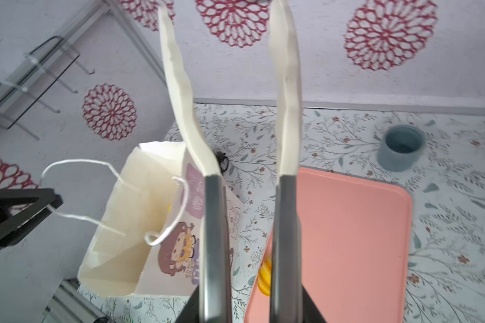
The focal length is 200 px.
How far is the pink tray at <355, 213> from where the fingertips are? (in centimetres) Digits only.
42.8
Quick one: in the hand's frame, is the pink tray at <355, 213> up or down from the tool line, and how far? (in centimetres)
down: 18.9
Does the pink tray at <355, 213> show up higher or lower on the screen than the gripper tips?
higher
